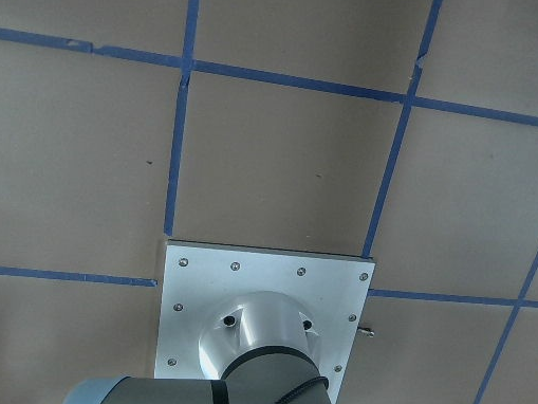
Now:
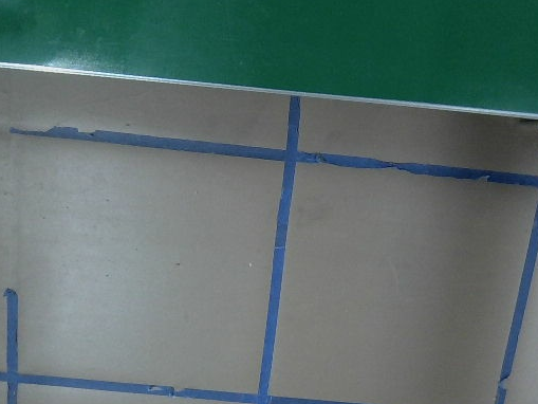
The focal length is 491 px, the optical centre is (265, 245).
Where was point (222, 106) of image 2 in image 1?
out of view
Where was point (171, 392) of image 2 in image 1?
[90, 49]
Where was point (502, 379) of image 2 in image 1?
[419, 56]
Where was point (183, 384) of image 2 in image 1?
[102, 40]
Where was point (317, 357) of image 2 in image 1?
[243, 18]
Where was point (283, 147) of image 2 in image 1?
out of view
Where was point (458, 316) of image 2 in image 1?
out of view
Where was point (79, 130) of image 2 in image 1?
out of view
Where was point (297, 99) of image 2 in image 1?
out of view
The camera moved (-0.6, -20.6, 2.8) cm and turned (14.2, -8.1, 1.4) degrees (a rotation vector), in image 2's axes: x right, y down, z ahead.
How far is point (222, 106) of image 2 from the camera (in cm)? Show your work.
Same point in image 1: out of view, so can't triangulate
Estimated depth: about 43.2 cm
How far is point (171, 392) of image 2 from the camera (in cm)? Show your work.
Same point in image 1: (90, 49)
Lens distortion: small
Without the rotation = (90, 49) rotated by (-14.2, 8.1, -1.4) degrees = (170, 188)
Parallax in y = 188 - 392 = -204 px
Pixels from centre = 188 - 245 = -57 px
Depth = (focal length * move down - pixels from centre * move ahead) / parallax = (491 * (-20.6) - (-57) * 2.8) / (-204) = (-10114.6 - (-159.6)) / (-204) = -9955 / (-204) = 48.8 cm
